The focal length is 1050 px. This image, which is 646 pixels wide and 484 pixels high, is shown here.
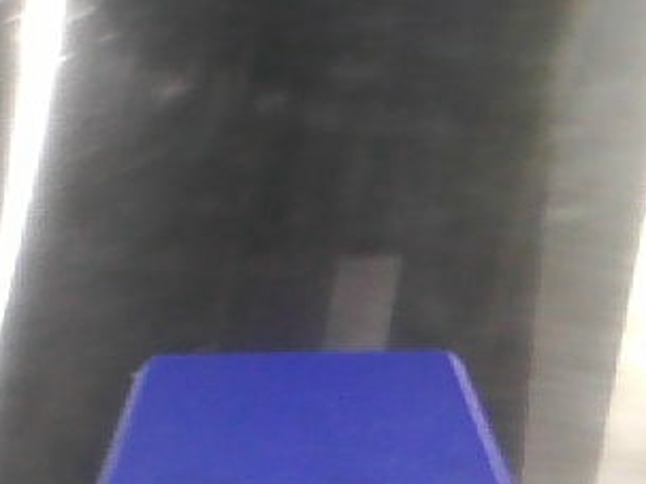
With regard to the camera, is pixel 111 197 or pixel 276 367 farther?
pixel 111 197

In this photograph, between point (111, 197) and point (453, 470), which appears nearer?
point (453, 470)

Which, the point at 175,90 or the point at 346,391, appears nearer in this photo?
the point at 346,391

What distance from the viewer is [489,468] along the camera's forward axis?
9.7 cm

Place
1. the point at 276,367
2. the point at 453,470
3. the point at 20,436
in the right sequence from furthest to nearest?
1. the point at 20,436
2. the point at 276,367
3. the point at 453,470

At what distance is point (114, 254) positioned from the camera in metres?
0.23

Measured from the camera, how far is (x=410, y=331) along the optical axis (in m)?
0.23

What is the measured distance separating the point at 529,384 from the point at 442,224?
0.04 meters

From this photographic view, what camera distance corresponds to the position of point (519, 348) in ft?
0.74

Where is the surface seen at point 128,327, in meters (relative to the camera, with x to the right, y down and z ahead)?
(-0.041, 0.018, 0.224)

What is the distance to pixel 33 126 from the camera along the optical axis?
0.23m

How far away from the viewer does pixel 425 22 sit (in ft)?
0.77

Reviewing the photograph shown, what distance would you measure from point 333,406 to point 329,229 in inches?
4.73

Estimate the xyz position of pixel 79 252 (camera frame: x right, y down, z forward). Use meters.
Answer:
(-0.052, 0.002, 0.225)

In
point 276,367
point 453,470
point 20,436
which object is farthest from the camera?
point 20,436

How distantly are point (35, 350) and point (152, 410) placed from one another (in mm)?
119

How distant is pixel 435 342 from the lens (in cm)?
22.5

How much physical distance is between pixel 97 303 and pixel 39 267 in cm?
1.5

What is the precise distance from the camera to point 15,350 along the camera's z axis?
0.22m

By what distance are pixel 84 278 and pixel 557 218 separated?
0.10 m

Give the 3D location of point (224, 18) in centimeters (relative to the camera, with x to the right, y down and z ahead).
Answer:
(-2.1, -4.9, 23.3)

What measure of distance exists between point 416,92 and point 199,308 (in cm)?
6.7

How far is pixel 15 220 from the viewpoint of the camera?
0.741 feet
